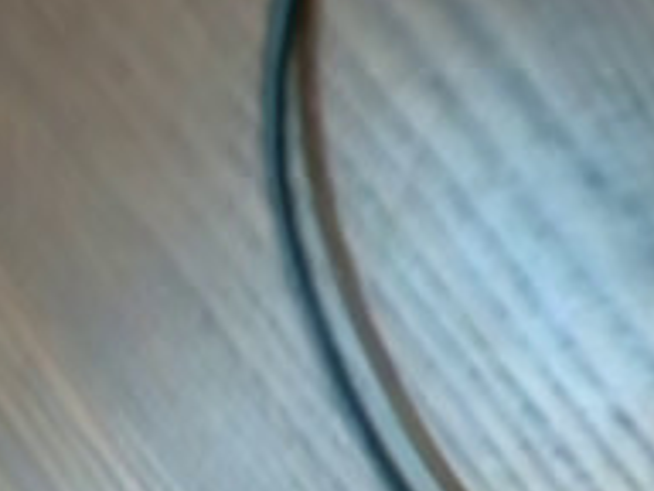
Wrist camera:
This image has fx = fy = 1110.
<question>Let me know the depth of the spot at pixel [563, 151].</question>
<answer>15.0 centimetres.</answer>
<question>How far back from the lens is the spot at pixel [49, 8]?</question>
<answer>19.2 centimetres.</answer>
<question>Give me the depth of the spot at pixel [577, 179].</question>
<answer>15.0 centimetres.</answer>
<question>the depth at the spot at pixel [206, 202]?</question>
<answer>19.1 centimetres.</answer>
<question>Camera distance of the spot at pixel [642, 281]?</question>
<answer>15.2 centimetres.</answer>
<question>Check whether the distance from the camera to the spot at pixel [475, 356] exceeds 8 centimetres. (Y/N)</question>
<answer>Y.</answer>
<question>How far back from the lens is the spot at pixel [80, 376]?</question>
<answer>22.9 centimetres.</answer>
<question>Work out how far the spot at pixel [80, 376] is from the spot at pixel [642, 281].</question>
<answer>12.1 centimetres.</answer>
